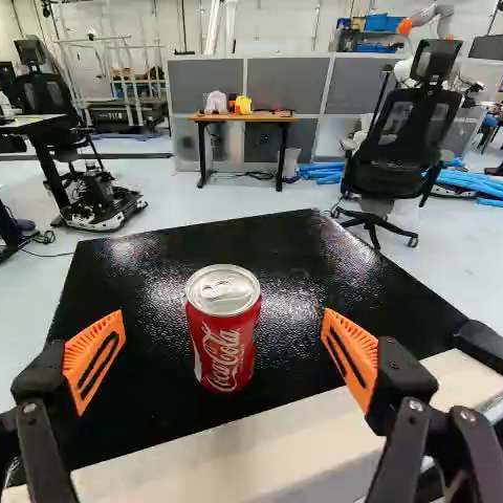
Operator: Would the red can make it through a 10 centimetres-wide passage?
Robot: Yes
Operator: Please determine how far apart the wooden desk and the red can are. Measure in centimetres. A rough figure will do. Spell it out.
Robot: Two hundred fifty-two centimetres
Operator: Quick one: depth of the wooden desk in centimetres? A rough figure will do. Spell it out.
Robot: Two hundred twenty-eight centimetres
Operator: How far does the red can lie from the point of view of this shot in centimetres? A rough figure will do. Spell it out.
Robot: Eighteen centimetres
